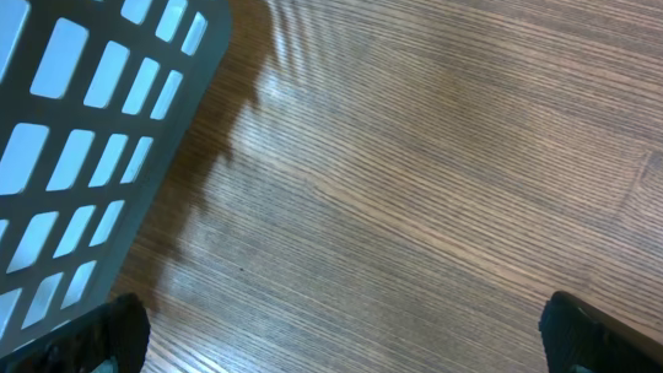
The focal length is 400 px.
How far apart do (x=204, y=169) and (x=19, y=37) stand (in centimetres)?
14.4

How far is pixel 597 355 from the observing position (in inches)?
2.93

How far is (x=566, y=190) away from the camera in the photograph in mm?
213

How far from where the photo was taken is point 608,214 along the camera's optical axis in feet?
0.68

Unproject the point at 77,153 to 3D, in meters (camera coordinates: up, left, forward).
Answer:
(0.013, 0.101, 0.161)

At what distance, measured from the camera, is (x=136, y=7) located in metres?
0.15

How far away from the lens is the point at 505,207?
219 mm

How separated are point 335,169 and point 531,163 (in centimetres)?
11.1

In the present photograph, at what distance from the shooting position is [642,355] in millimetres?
63

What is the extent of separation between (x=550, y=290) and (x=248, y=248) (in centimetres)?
17.6

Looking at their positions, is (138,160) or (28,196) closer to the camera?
(28,196)

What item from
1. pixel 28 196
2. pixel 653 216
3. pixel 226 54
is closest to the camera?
pixel 28 196

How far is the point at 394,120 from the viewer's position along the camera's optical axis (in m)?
0.23

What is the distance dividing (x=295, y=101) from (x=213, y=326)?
150 millimetres

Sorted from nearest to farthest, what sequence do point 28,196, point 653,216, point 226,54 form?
point 28,196 → point 653,216 → point 226,54

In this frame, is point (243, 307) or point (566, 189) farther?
point (243, 307)

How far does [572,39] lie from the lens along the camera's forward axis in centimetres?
21.2

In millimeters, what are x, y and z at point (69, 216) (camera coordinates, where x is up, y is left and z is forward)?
(-13, 112, 174)

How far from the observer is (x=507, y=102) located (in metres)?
0.22

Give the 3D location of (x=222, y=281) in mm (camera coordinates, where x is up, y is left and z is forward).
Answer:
(-59, 68, 253)

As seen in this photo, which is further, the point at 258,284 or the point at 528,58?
the point at 258,284

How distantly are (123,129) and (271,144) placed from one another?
0.09m

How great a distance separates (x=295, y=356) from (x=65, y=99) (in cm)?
18.2
